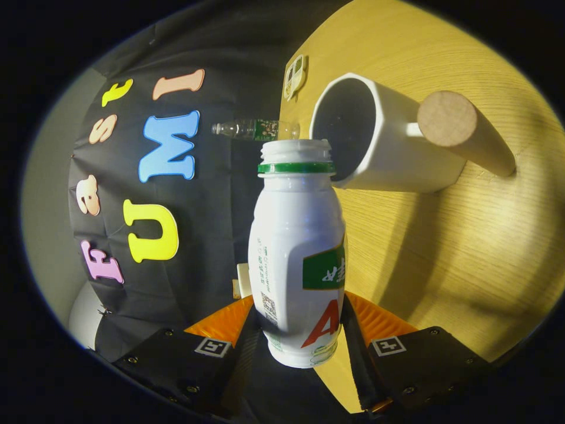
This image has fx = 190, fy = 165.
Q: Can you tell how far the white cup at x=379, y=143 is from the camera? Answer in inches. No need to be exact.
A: 3
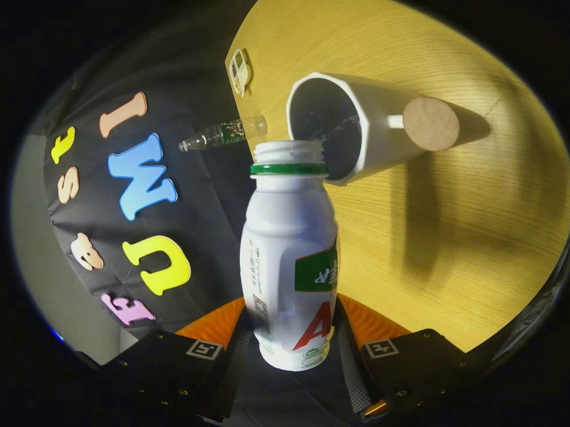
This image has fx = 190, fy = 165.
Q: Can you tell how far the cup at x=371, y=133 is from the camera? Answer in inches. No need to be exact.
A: 3
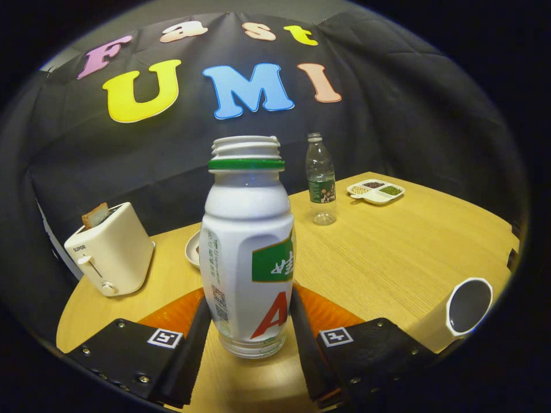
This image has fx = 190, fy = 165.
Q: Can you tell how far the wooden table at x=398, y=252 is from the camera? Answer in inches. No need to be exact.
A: 10
